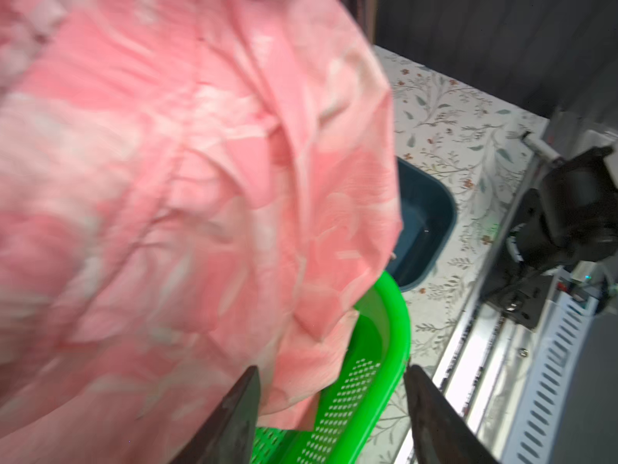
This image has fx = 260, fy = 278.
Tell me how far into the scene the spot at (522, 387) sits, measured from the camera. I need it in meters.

0.276 meters

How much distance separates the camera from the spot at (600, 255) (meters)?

0.239 meters

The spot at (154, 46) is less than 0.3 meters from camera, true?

yep

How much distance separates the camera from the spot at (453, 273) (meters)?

0.338 meters

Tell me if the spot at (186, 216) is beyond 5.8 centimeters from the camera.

yep

